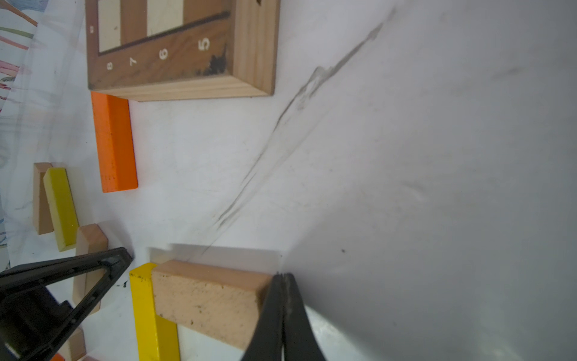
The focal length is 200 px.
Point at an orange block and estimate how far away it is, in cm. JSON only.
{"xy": [111, 112], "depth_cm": 14.8}
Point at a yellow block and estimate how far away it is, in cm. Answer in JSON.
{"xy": [59, 196], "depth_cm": 22.7}
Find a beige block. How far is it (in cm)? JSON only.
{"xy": [211, 298], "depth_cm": 10.1}
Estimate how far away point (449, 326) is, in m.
0.067
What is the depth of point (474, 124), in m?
0.060
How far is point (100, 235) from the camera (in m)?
0.191
